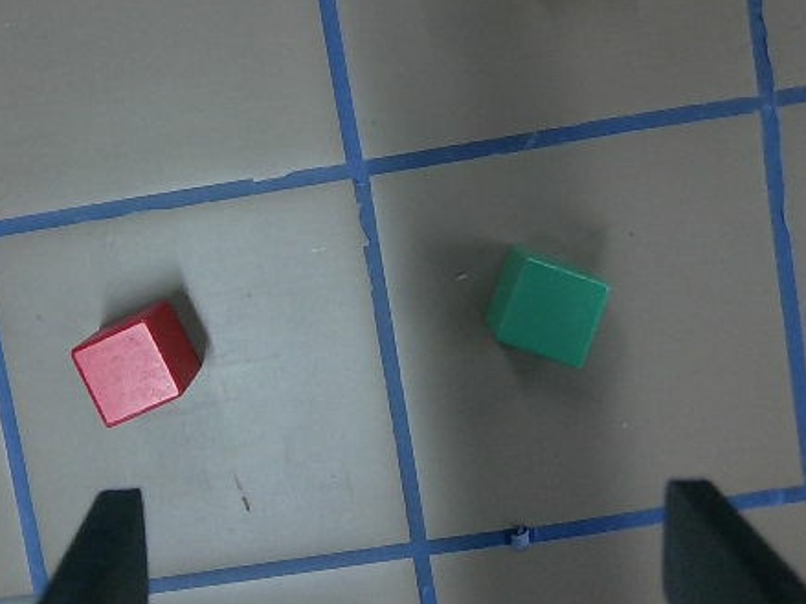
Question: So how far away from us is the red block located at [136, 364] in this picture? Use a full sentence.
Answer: The red block located at [136, 364] has a depth from the camera of 47.0 cm.

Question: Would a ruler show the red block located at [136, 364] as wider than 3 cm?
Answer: yes

